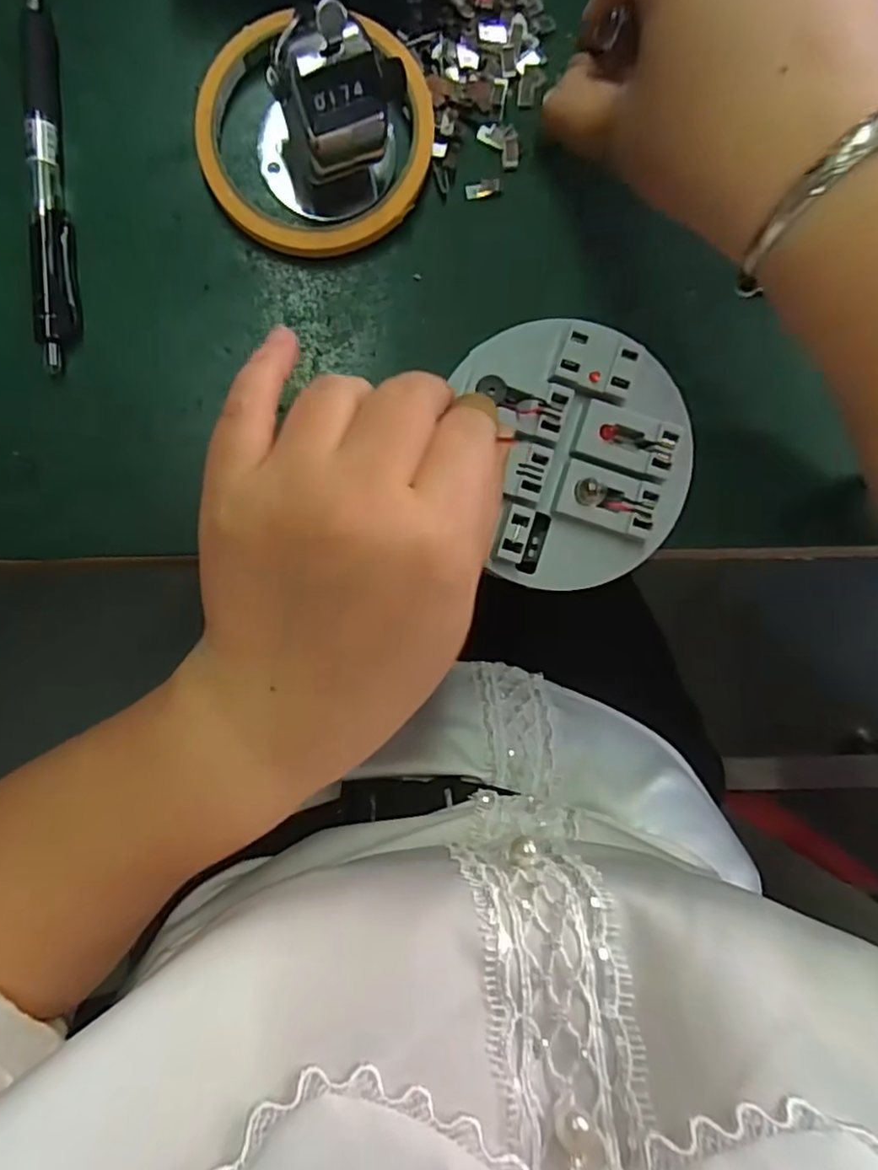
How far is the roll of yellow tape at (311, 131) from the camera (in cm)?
24.7
